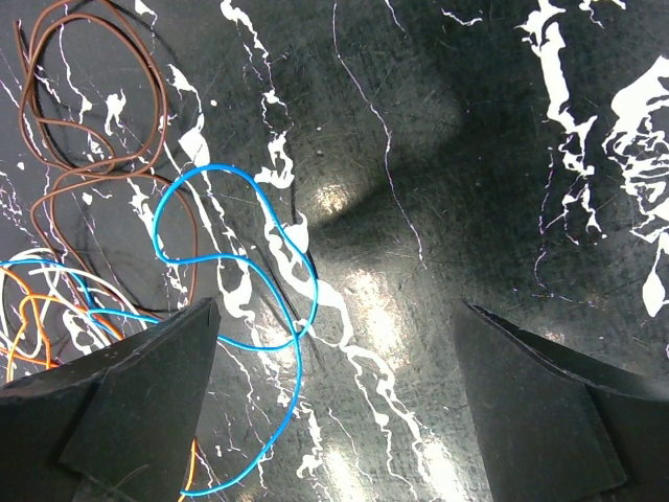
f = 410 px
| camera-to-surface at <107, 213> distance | 9 inches |
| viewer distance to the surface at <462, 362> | 5 inches |
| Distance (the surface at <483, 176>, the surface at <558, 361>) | 3 inches |
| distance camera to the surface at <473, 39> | 5 inches |
